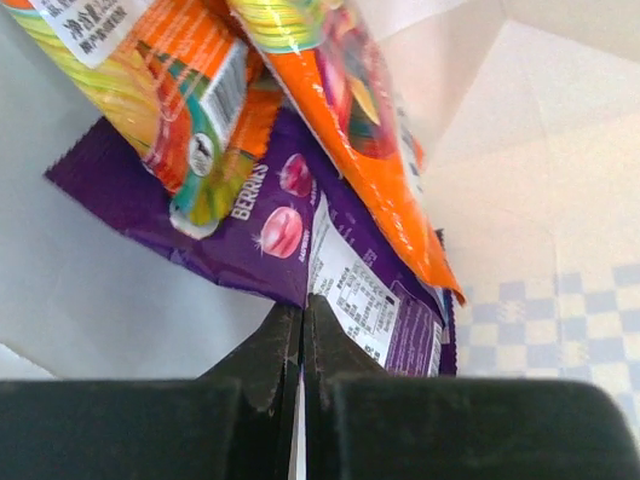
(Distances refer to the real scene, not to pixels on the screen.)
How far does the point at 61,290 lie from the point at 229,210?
5.2 centimetres

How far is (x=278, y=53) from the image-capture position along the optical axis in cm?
14.0

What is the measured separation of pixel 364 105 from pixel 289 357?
0.354ft

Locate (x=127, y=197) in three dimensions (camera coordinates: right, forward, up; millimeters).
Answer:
(-52, 127, 11)

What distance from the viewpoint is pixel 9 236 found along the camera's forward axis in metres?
0.119

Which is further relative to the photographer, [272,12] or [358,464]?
[272,12]

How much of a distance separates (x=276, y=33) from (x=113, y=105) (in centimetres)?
5.1

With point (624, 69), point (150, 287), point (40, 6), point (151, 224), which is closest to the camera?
point (40, 6)

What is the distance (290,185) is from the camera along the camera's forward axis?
0.493 ft

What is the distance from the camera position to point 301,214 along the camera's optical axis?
148 mm

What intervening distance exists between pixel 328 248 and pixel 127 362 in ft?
0.239

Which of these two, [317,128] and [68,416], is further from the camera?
[317,128]

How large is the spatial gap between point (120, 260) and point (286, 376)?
8.3 centimetres

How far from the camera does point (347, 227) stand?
0.558ft

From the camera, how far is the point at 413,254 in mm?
177

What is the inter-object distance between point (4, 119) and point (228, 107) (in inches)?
2.45

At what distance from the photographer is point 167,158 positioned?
0.131 meters

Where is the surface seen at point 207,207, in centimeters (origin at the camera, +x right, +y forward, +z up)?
(-3.3, 13.8, 1.0)

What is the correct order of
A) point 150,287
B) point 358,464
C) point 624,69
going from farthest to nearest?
point 624,69
point 150,287
point 358,464

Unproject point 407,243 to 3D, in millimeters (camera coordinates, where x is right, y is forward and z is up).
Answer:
(32, 174, -1)

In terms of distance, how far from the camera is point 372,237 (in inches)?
7.03

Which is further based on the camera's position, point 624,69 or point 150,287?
point 624,69

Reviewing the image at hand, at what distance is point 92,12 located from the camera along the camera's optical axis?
0.382 ft
